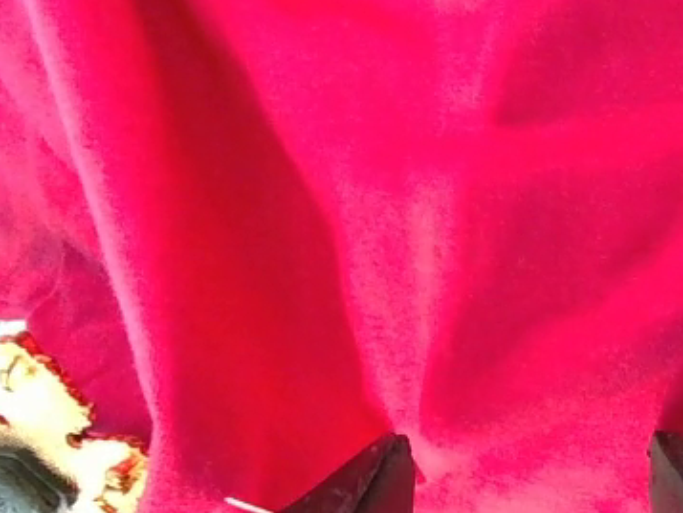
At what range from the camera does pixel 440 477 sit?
0.178 m

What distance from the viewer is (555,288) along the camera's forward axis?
13.0 cm

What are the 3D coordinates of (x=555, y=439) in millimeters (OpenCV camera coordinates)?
(40, 35, 152)

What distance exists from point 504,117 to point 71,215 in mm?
141

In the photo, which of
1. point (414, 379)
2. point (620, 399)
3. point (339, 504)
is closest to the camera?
point (339, 504)

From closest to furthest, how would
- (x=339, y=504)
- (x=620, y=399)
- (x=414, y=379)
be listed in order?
(x=339, y=504)
(x=620, y=399)
(x=414, y=379)

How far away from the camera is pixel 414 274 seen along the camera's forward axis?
14.8cm

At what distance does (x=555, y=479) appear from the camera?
156 mm

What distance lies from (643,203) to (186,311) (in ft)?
0.264

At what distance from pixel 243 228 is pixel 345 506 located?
0.227 ft

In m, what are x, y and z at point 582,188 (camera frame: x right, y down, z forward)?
(0.036, -0.010, 0.122)

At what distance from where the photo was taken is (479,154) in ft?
0.431

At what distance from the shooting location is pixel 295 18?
15.1cm

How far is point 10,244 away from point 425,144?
0.164 m

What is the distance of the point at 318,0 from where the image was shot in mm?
149

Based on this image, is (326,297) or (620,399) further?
(326,297)

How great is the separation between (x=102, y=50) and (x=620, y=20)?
3.40 inches

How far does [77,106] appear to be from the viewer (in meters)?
0.154

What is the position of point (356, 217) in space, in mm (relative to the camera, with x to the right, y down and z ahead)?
(3, -7, 154)

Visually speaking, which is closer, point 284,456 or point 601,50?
point 601,50

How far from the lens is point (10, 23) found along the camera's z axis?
205 mm

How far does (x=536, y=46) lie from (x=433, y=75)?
0.85 inches

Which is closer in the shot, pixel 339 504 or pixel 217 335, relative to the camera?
pixel 339 504
